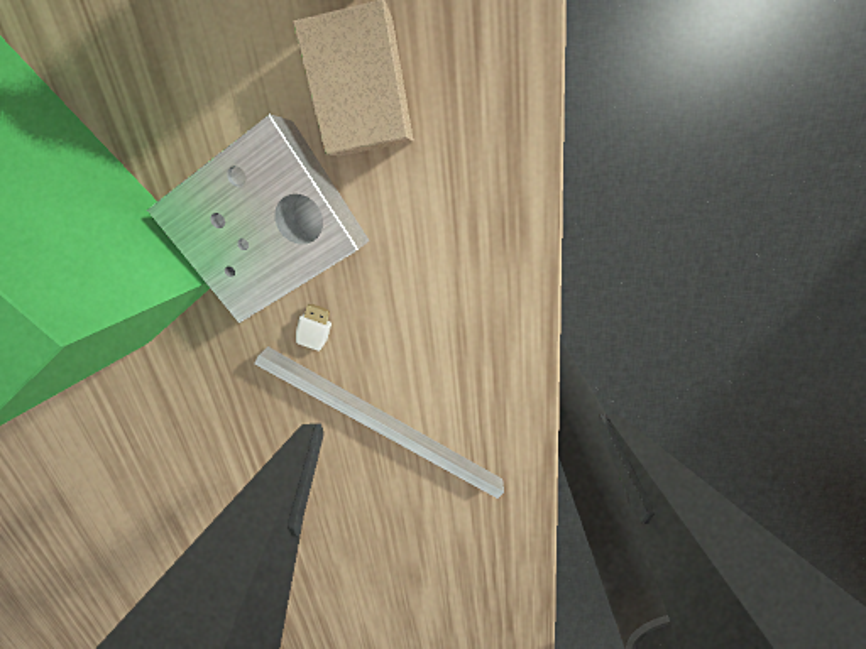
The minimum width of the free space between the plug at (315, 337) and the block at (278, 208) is 13 mm.
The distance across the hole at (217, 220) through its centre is 8 mm.
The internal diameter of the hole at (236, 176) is 10 mm.
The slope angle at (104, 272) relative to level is 90°.
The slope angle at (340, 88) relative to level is 0°.
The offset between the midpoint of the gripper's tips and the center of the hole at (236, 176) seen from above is 134 mm.
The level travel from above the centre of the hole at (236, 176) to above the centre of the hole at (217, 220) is 26 mm.
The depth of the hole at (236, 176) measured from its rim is 4 mm.
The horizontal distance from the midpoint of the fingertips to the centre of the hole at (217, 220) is 137 mm.
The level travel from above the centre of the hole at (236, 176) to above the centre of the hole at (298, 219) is 36 mm.
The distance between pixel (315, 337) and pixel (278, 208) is 81 mm.
